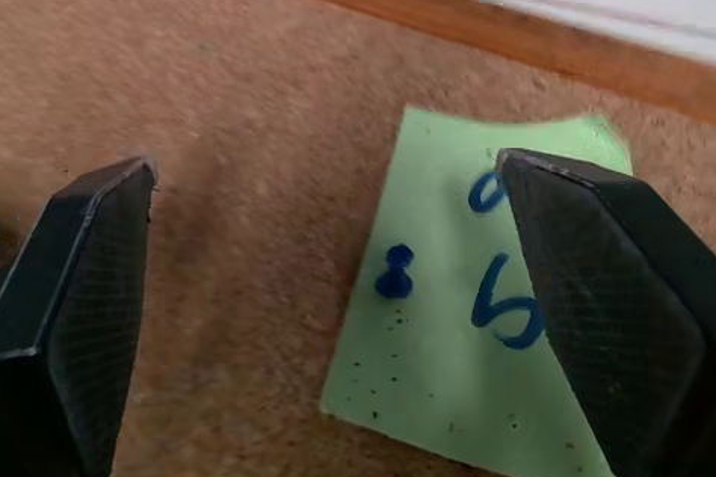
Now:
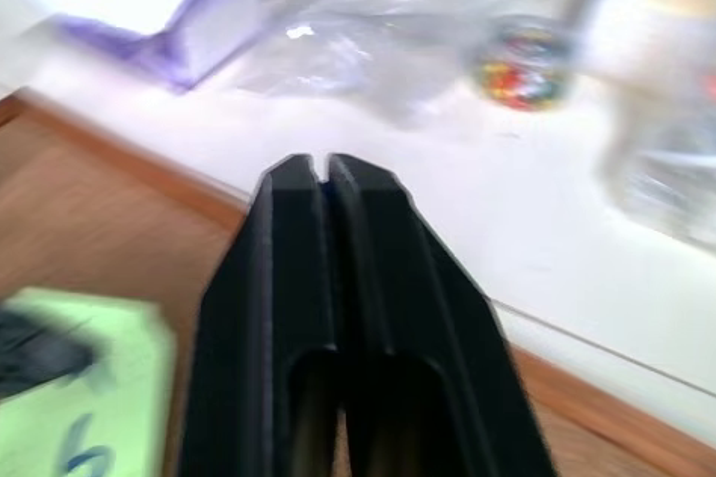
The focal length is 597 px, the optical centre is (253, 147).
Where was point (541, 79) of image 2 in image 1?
out of view
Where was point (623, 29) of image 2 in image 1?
out of view
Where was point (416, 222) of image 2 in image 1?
on the gripper
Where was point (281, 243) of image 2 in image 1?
on the gripper
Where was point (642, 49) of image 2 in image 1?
out of view
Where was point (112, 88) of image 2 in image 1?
out of view
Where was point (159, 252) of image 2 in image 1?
[138, 12]
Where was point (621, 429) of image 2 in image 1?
out of view
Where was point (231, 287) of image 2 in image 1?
on the gripper
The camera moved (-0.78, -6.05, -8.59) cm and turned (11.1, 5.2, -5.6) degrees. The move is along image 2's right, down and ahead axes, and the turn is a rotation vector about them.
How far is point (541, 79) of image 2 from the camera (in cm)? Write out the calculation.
Same point in image 1: out of view, so can't triangulate
Depth by eye ≈ 38.7 cm
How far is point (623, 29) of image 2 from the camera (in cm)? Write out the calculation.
Same point in image 1: out of view, so can't triangulate
Depth by eye ≈ 37.8 cm
